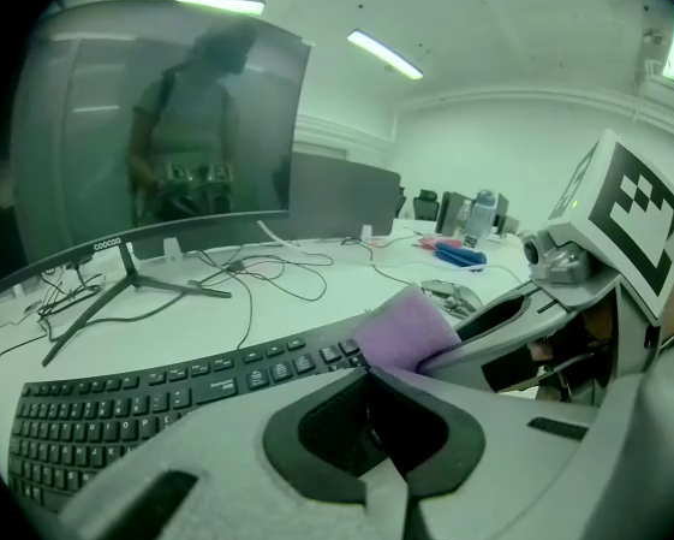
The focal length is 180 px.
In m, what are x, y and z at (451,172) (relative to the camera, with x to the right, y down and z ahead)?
(1.802, -1.620, 2.414)

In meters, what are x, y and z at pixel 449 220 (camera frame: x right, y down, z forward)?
(0.586, -0.267, 0.830)

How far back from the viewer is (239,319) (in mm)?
228

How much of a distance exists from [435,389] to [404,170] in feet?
12.976

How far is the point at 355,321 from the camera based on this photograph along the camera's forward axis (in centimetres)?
19.3

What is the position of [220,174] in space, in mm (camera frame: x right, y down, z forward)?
(-186, -149, 252)

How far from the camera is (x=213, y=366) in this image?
12.6 cm

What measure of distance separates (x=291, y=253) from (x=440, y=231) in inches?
31.02

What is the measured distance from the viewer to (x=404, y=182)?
3267mm

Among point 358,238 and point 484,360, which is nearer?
point 484,360

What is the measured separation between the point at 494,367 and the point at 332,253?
17.32 inches

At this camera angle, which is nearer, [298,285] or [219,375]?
[219,375]

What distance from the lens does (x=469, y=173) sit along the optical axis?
85.09 inches

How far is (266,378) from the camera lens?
0.407 ft

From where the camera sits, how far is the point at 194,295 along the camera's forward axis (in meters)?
0.262

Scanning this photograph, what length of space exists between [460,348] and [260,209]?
353 millimetres

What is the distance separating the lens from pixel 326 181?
0.490 meters

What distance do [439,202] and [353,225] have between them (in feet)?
9.277

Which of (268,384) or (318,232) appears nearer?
(268,384)

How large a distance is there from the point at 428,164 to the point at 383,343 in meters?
3.609

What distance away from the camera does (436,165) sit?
102.49 inches

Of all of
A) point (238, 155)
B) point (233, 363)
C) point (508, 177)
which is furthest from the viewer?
point (508, 177)

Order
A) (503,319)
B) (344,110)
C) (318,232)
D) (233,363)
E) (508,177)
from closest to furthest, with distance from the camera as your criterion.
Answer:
(503,319)
(233,363)
(318,232)
(508,177)
(344,110)
